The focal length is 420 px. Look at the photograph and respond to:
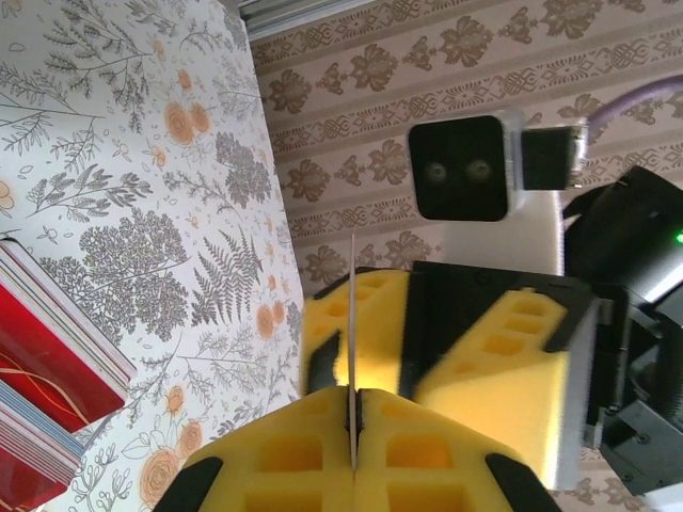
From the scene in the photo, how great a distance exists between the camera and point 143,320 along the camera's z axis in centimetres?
31.6

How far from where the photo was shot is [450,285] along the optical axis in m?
0.171

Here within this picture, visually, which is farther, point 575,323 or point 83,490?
point 83,490

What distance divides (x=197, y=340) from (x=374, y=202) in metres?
0.361

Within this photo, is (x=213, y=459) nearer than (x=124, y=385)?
Yes

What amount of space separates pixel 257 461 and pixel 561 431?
76mm

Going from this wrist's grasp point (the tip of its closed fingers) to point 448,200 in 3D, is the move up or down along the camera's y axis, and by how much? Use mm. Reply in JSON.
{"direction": "up", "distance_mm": 58}

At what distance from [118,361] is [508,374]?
0.575 ft

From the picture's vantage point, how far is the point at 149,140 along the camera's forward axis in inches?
13.96

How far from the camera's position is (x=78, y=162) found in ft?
0.921

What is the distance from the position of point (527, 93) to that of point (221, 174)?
16.59 inches

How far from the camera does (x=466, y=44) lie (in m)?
0.575

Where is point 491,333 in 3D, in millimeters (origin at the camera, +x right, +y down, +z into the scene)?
(40, 21, 114)

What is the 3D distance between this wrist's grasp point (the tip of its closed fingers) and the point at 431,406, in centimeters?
1.8

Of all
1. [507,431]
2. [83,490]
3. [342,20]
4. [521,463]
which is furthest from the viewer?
[342,20]

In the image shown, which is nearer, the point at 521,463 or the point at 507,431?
the point at 521,463

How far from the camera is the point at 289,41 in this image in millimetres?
642

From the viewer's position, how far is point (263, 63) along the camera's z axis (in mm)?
659

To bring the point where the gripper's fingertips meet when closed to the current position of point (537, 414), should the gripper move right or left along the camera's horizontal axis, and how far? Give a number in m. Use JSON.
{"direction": "right", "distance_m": 0.044}

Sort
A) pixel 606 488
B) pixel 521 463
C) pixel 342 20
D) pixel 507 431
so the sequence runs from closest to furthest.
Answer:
1. pixel 521 463
2. pixel 507 431
3. pixel 606 488
4. pixel 342 20

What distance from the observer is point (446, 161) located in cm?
16.4

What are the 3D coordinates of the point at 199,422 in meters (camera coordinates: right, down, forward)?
(-0.126, 0.143, 0.356)

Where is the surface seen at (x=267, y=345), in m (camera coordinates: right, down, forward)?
(-0.093, 0.106, 0.497)

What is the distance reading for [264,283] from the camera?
20.19 inches

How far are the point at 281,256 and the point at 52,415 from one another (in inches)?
16.00

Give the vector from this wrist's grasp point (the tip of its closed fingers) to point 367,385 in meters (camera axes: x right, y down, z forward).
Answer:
(0.006, 0.010, 0.050)

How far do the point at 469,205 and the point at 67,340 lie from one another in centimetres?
17.3
